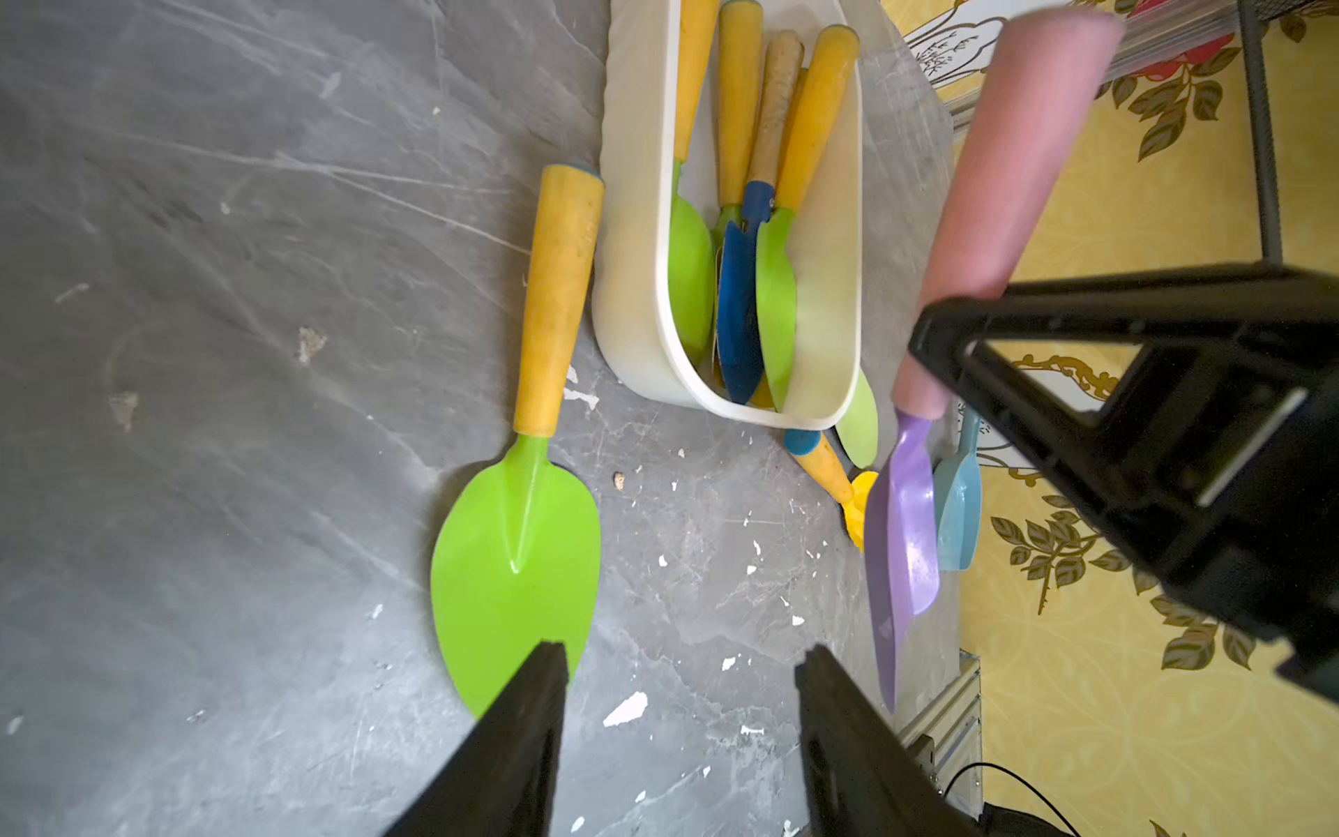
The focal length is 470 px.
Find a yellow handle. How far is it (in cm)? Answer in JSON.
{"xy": [569, 187], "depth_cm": 17.7}
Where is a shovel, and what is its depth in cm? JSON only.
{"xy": [518, 542], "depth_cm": 19.1}
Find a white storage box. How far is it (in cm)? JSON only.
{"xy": [630, 298], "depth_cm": 18.6}
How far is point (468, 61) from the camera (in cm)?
18.9
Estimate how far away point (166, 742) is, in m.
0.13
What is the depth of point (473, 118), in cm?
18.9
